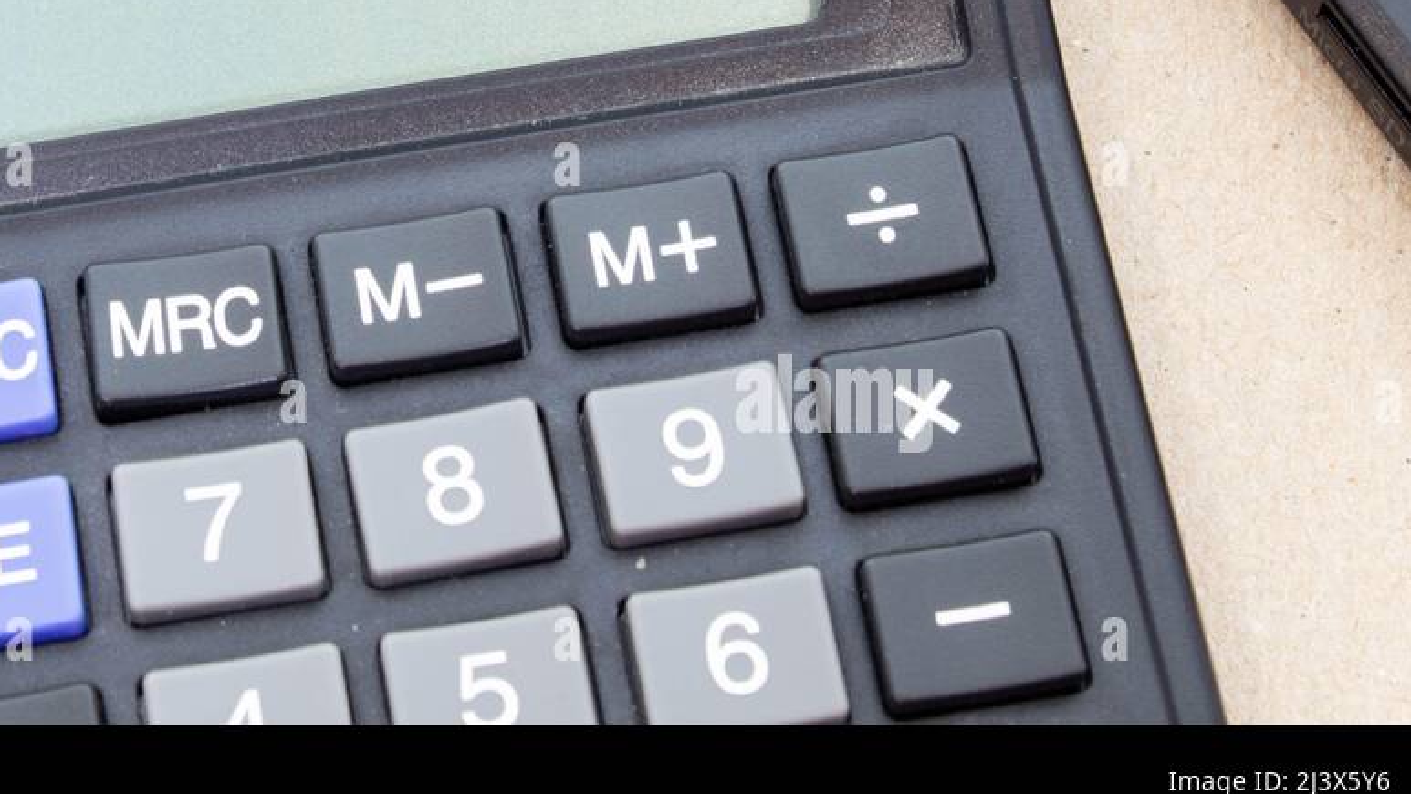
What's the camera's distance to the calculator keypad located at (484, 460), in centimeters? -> It's about 26.4 cm away.
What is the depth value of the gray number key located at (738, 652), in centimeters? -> It's roughly 26.0 cm from the lens.
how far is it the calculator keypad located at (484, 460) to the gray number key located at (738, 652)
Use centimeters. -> About 2.2 cm, straight-line.
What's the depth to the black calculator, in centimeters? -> Somewhere near 27.5 cm.
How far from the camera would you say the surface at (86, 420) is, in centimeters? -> I'd estimate 26.7 cm.
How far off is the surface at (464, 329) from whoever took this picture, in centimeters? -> Close to 26.7 cm.
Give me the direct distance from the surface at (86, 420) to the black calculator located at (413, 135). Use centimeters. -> About 3.1 cm, straight-line.
